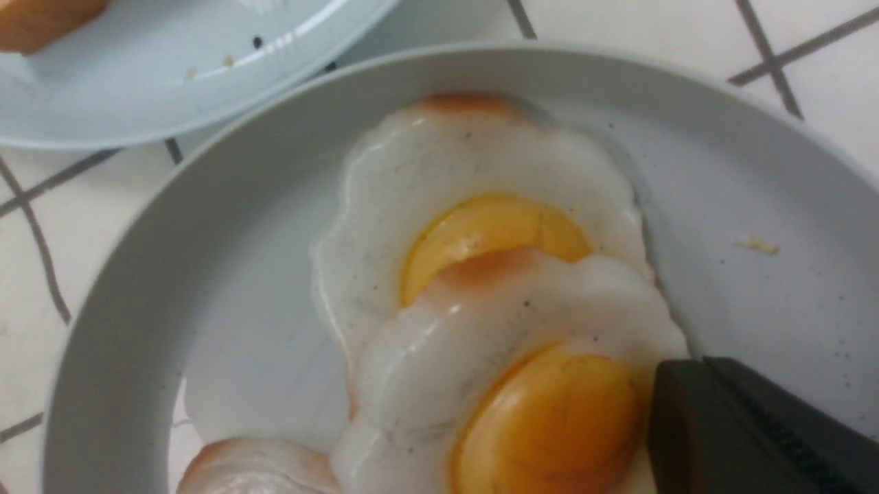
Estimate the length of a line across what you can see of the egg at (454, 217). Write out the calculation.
Actual size ≈ 6.5 cm
Edges: (312, 266), (614, 164)
Size in the image = √((614 − 312)² + (266 − 164)²) = 319 px
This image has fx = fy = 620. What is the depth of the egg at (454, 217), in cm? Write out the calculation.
Distance = focal length × actual size / size in the image = 620 × 6.5 / 319 = 12.6 cm
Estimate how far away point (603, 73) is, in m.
0.113
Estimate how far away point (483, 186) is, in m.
0.123
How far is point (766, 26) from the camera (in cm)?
12.4
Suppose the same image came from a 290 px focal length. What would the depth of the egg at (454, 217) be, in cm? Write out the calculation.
Distance = focal length × actual size / size in the image = 290 × 6.5 / 319 = 5.9 cm
